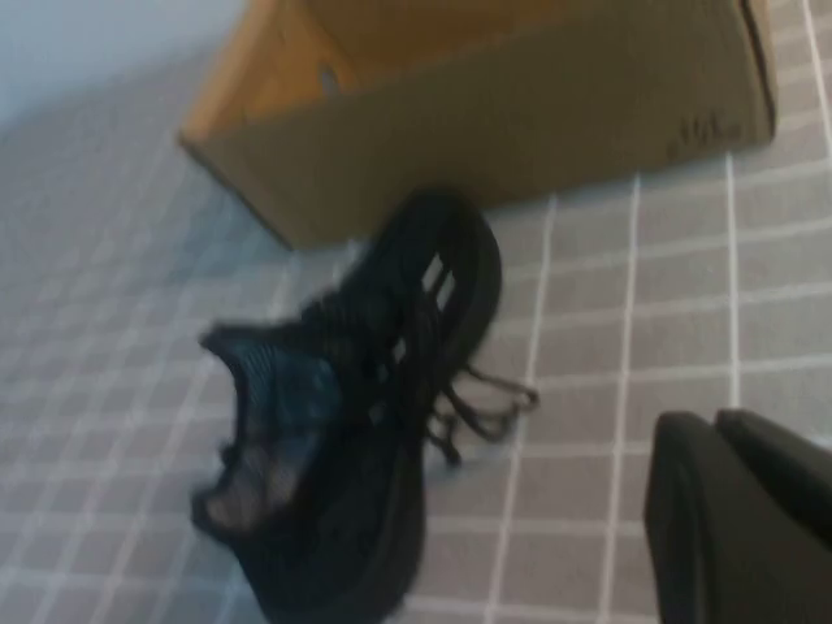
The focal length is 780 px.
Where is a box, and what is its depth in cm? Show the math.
Pixel: (336, 107)
Endpoints: (185, 123), (775, 123)
Apparent size = 775 − 185 = 590 px
Physical size ≈ 33.7 cm
Depth = focal length × physical size ÷ apparent size = 780 × 33.7 ÷ 590 = 44.6 cm
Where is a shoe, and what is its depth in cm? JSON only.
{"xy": [316, 501], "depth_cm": 37.4}
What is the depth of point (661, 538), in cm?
11.1
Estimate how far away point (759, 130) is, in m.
0.41
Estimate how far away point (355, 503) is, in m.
0.37
